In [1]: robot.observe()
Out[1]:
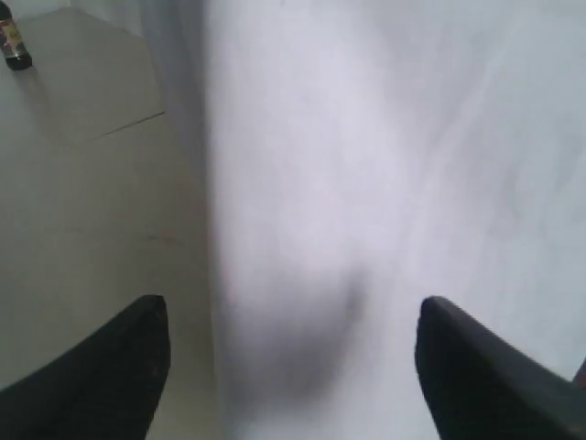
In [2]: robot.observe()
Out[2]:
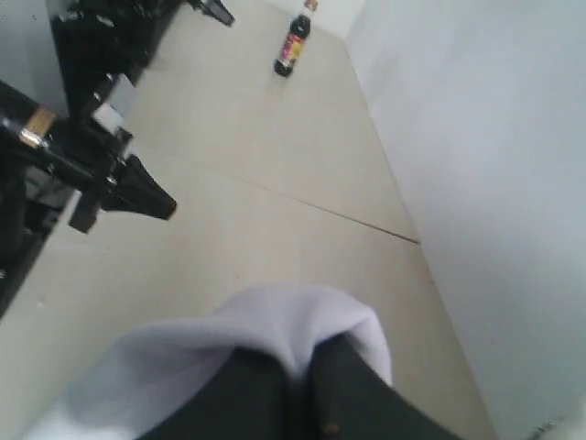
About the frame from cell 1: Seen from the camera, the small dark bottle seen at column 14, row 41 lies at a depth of one hundred fifteen centimetres.
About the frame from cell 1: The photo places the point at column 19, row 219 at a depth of sixty-three centimetres.
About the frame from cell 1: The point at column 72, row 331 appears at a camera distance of forty-six centimetres.
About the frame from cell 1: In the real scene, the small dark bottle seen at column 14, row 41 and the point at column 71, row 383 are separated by one hundred thirty-three centimetres, point to point.
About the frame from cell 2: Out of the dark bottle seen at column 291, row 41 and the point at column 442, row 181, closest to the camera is the point at column 442, row 181.
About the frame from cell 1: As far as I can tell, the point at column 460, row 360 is nine centimetres from the camera.
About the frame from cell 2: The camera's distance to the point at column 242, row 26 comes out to one hundred sixty-two centimetres.
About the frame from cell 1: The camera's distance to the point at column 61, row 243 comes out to fifty-eight centimetres.
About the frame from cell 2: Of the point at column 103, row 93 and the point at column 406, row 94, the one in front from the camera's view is the point at column 103, row 93.
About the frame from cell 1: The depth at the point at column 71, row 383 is eight centimetres.
